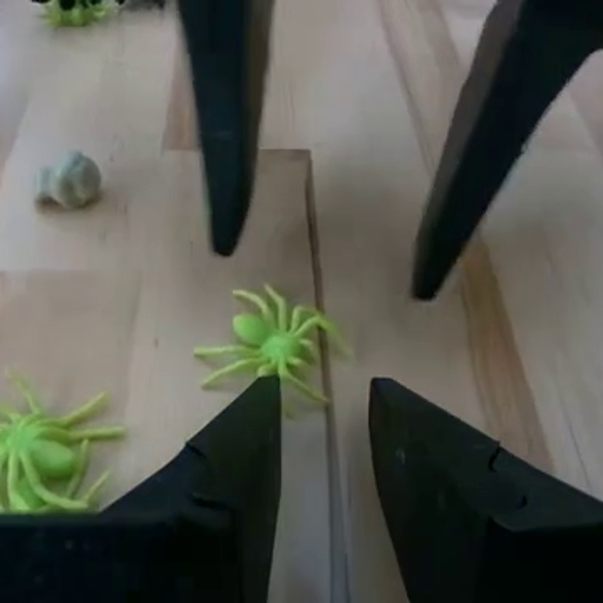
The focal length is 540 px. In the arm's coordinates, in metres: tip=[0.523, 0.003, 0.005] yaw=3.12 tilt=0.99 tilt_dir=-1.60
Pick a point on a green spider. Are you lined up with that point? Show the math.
Green spider: pixel (36, 449)
Spot straight below the gripper: (325, 412)
Offset right in the image ~ -0.056 m
Offset up in the image ~ -0.011 m
Image right, in the arm's axes = (cos(yaw), sin(yaw)) = (cos(3.12), sin(3.12)) = (-1.000, 0.022)
Image up, in the arm's axes = (-sin(yaw), cos(yaw)) = (-0.022, -1.000)
Move = offset right * image right + offset up * image up = -0.056 * (-1.000, 0.022) + (-0.011) * (-0.022, -1.000) = (0.056, 0.010) m
Goal = tip + move = (0.523, 0.003) + (0.056, 0.010) = (0.579, 0.013) m
Distance to move = sqrt(0.056**2 + 0.010**2) = 0.057 m
Lined up (within 0.02 m)? 0.057 >= 0.02, so no
